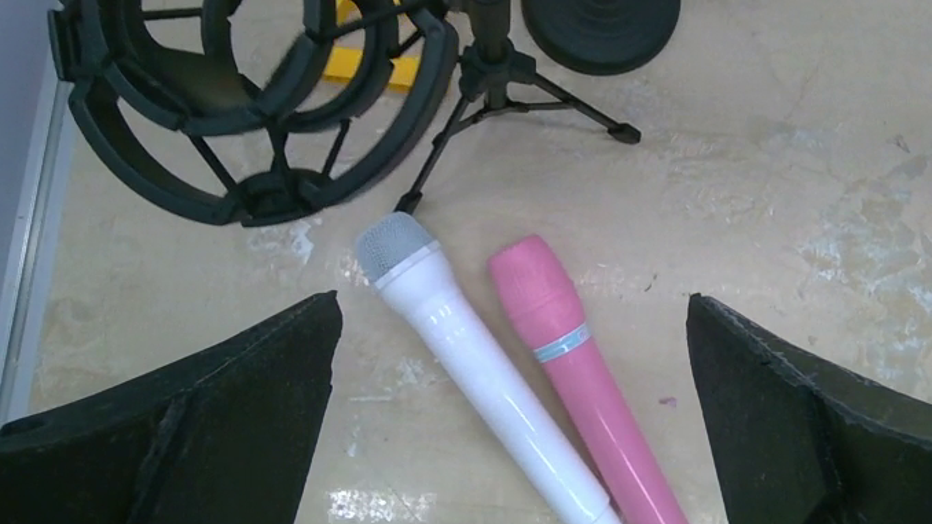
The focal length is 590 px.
> The gripper needs to line up with the shock mount at (249, 52); what side-to-side move does that take? Roughly is fine.
0.19 m left.
> Estimate how far from the lens the shock mount at (249, 52) is. Roughly is fine.
0.40 m.
